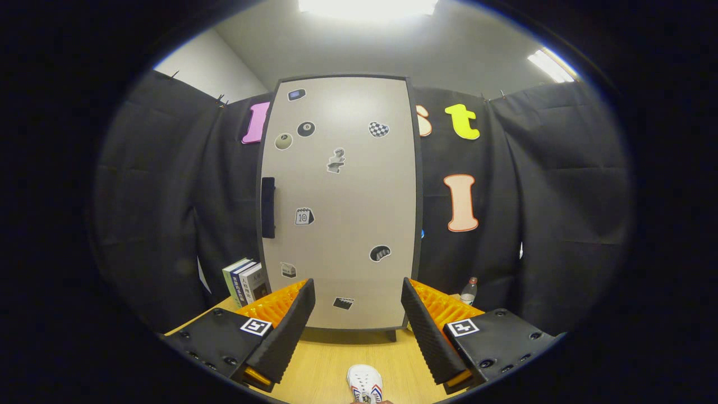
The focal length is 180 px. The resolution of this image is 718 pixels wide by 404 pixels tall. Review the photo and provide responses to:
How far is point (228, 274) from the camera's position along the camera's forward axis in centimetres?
44.0

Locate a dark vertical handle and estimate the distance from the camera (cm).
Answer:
(268,207), 35.0 cm

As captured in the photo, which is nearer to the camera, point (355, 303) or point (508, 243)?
point (355, 303)

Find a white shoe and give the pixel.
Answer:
(365, 384)

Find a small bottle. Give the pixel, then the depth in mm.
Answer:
[469,290], 552 mm

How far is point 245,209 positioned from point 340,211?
28.78 inches

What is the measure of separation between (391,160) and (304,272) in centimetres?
35.3

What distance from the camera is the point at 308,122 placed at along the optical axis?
381 mm

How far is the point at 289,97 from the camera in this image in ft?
1.244

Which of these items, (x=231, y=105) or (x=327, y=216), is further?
(x=231, y=105)

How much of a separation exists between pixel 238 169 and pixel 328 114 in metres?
0.757

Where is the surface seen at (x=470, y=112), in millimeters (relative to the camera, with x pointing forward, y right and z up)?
(837, 661, 684)

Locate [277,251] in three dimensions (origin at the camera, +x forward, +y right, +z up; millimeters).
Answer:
(377, -196, -109)

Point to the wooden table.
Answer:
(331, 359)

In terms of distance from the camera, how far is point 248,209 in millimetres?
834

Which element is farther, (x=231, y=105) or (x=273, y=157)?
(x=231, y=105)

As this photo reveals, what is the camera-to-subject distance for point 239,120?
2.715 ft

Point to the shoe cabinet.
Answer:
(342,202)

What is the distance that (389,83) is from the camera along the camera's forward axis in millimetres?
391

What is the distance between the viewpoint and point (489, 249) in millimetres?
805

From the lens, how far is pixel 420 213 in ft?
1.302

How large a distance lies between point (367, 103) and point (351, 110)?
1.85 inches
